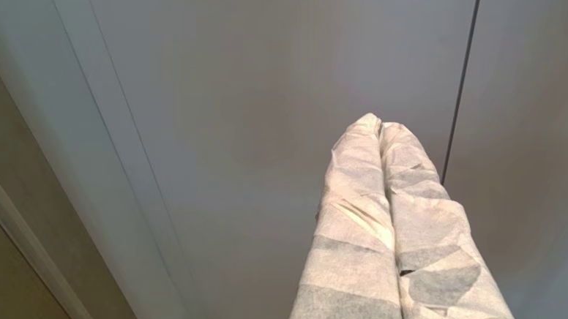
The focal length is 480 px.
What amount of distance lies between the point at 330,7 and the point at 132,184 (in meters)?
0.456

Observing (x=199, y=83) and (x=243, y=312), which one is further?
(x=243, y=312)

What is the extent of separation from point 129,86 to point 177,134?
9.4 centimetres

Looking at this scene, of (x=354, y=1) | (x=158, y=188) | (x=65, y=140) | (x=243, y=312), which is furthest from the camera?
(x=243, y=312)

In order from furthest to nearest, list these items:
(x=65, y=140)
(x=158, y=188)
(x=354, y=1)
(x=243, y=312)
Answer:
1. (x=243, y=312)
2. (x=158, y=188)
3. (x=65, y=140)
4. (x=354, y=1)

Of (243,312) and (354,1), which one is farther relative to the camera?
(243,312)

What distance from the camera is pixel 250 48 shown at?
1.960ft

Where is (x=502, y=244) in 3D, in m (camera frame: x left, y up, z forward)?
(-0.351, -0.138, 0.733)

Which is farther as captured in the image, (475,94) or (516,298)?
(516,298)

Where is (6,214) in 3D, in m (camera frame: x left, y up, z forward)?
(0.297, -0.060, 0.547)

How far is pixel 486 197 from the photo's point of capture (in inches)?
26.52

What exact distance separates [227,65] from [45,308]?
0.385 metres

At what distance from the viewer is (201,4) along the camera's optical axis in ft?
1.876

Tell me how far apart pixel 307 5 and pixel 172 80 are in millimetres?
217

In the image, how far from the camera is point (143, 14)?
23.37 inches

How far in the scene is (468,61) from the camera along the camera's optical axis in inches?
21.46

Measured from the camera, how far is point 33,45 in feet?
1.875

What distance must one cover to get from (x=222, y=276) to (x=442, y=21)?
64.9 centimetres

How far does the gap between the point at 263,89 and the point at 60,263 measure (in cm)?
33.7

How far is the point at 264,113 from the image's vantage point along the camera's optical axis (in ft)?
2.165

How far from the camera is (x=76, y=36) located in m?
0.631

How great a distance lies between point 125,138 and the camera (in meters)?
0.741

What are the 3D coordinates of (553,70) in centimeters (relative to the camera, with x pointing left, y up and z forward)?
(-31.4, 10.4, 52.6)
